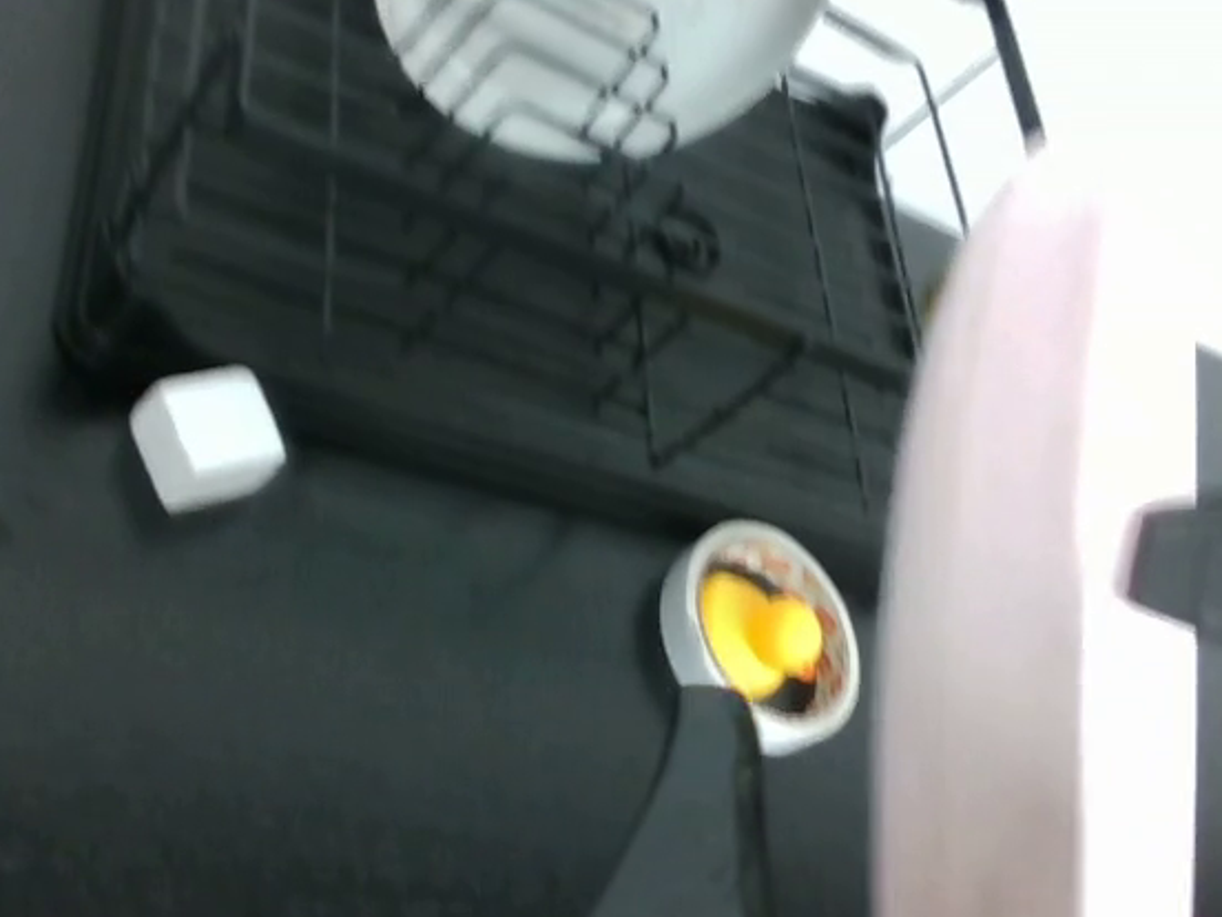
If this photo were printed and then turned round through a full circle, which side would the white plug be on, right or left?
left
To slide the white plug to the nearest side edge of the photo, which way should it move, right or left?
left
